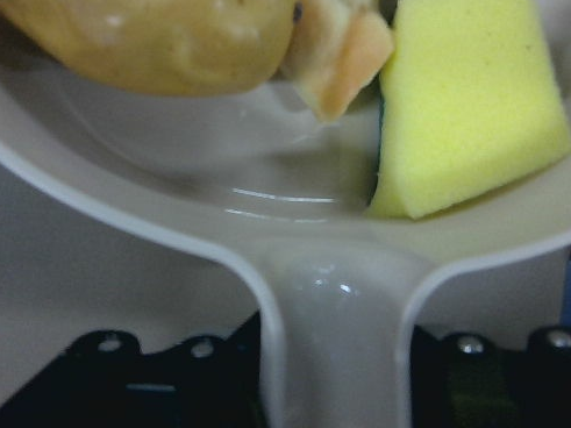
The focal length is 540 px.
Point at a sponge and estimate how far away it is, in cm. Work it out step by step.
Position in the image: (475, 115)
Edges: (384, 111), (551, 65)
Span in pixels = √((551 - 384)² + (111 - 65)²) = 173 px
Actual span ≈ 5.1 cm
Distance = focal length × actual span / span in pixels = 540 × 5.1 / 173 = 15.9 cm
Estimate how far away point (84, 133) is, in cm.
17.5
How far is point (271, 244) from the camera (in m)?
0.132
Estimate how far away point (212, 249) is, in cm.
12.3
